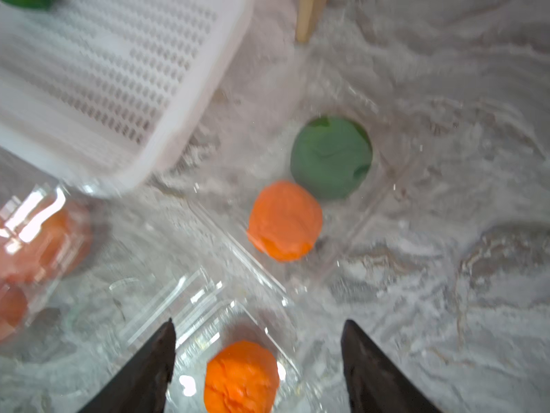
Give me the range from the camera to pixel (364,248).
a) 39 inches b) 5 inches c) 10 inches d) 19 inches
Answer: c
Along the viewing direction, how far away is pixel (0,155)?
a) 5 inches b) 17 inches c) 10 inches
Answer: c
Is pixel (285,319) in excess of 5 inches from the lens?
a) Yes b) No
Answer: a
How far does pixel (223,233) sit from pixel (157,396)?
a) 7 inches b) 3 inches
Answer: a
